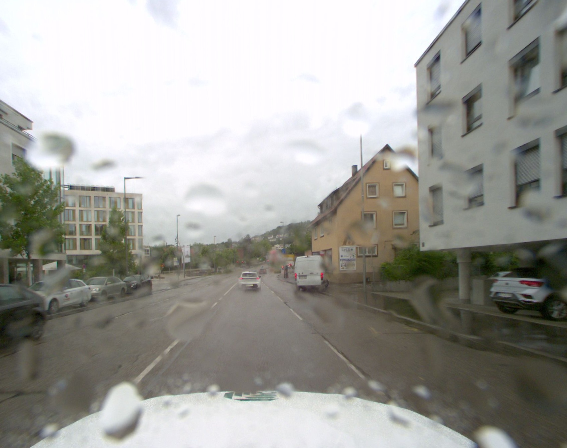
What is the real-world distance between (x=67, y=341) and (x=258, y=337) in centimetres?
453

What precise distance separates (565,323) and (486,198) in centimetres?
477

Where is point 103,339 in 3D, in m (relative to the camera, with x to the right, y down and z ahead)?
(-4.22, 2.65, 6.85)

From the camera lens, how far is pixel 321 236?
3786 cm

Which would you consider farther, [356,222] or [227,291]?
[356,222]

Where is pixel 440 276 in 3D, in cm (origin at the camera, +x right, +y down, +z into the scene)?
(1126, 389, 2479)

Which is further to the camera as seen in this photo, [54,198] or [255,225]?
[255,225]

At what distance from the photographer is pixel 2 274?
71.1ft

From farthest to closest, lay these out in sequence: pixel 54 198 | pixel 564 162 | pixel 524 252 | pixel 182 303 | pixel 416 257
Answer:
pixel 416 257 > pixel 54 198 > pixel 524 252 > pixel 182 303 > pixel 564 162

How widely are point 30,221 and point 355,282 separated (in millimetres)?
25771

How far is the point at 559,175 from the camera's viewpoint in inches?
392

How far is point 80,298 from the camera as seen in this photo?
14362mm

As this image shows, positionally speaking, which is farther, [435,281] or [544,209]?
[435,281]

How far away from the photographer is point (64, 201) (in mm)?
21490

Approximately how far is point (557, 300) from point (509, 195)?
3443mm

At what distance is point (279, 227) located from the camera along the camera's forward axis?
59687 millimetres

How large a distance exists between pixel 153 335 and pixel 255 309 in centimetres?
548

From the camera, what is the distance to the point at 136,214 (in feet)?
250

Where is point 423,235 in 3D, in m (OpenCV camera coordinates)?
(6.62, 0.62, 16.61)

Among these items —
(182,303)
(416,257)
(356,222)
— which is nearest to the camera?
(182,303)

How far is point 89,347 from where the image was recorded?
5988 mm

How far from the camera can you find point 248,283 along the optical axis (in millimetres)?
22958

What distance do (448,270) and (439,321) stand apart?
17968 millimetres
